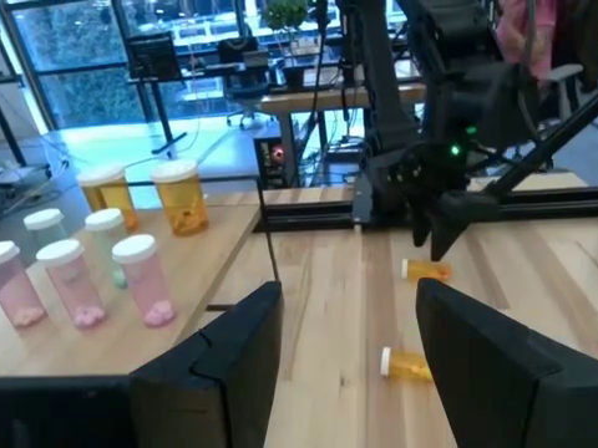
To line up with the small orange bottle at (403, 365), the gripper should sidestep right.
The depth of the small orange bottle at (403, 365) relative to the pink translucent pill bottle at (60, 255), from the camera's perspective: farther.
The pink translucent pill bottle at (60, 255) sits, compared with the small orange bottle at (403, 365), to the left in the photo.
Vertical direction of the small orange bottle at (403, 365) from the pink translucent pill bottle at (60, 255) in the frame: down
